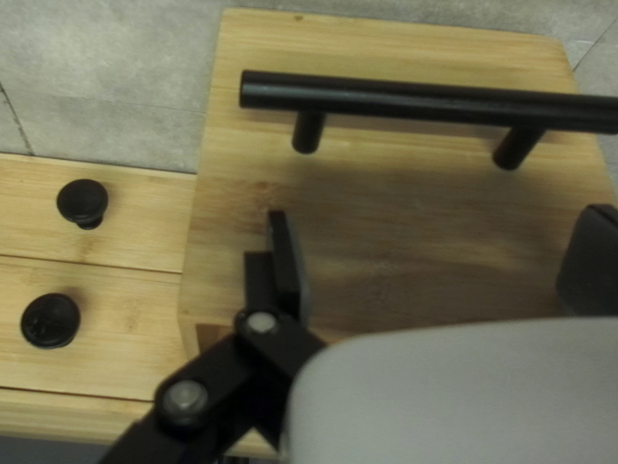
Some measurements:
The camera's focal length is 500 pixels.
Q: To push the black handle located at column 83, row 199 out of the shot without it ever being centred, should the camera turn left or right?
A: right
Q: Which border of the image, left or right, is nearer to the drawer located at column 13, row 225?
A: left
